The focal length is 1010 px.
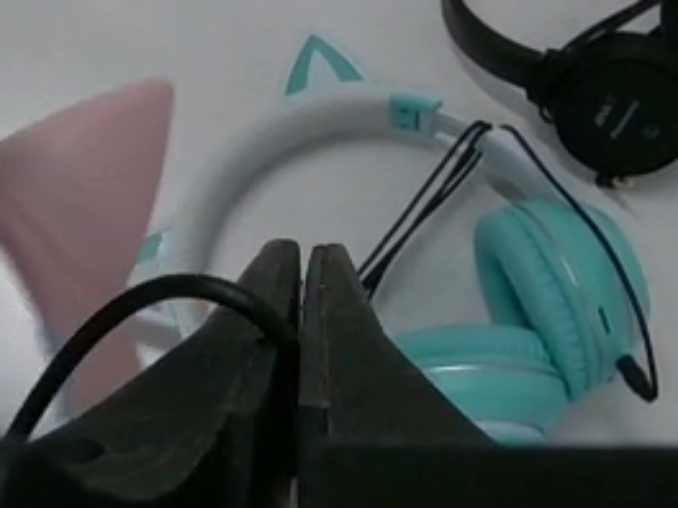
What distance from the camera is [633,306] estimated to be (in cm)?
41.8

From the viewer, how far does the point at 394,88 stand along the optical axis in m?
0.478

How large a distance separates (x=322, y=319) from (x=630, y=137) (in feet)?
1.308

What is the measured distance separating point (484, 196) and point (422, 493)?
46.6cm

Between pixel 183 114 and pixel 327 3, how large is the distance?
9.9 centimetres

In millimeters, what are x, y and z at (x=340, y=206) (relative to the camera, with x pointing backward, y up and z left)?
(-490, 24, -1)

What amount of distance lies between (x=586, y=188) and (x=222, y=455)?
17.79 inches

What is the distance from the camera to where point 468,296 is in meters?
0.477

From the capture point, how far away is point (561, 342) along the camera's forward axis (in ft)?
1.338

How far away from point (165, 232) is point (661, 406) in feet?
0.791

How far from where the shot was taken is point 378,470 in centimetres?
3.4

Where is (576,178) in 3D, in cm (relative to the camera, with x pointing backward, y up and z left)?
(-50.6, 3.9, -11.9)

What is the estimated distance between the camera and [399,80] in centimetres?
51.7

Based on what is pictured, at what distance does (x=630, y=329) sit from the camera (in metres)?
0.416

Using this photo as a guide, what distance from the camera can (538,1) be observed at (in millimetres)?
535

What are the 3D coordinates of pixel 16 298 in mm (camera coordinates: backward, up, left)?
(-471, -20, 149)

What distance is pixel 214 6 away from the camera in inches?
20.60
